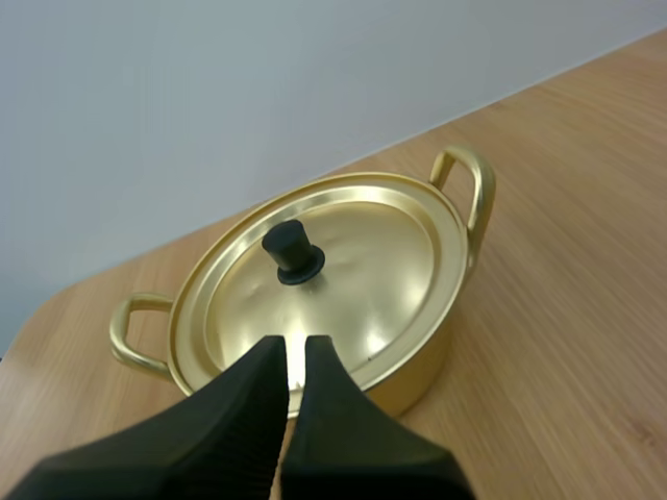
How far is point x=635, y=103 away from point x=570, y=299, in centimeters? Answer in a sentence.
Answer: The Euclidean distance from point x=635, y=103 to point x=570, y=299 measures 21.6 centimeters.
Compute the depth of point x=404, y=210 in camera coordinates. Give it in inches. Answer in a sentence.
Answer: Point x=404, y=210 is at a depth of 9.3 inches.
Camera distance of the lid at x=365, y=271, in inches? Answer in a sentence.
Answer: The lid at x=365, y=271 lies at roughly 8.1 inches from the camera.
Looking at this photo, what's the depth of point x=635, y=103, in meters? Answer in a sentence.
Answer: Relative to the camera, point x=635, y=103 sits at a depth of 0.334 meters.
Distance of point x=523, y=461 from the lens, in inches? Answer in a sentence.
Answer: Looking through the camera, point x=523, y=461 is about 7.1 inches away.
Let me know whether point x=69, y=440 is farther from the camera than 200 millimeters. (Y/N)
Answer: Y
